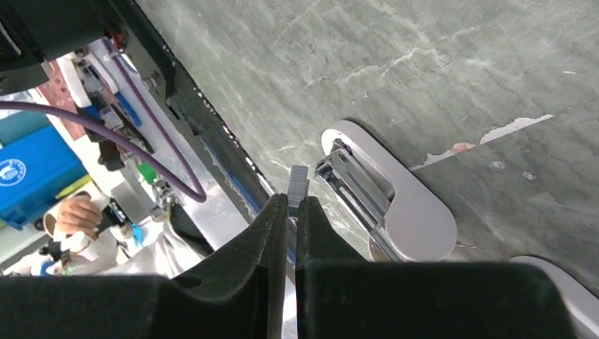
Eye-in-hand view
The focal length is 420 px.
> Quick one: depth of point (380, 180)?
15.8 cm
> Check whether the distance from the camera to point (421, 86) exceeds 30 cm.
No
> Looking at this photo, what's the depth of point (300, 66)?
17.3 cm
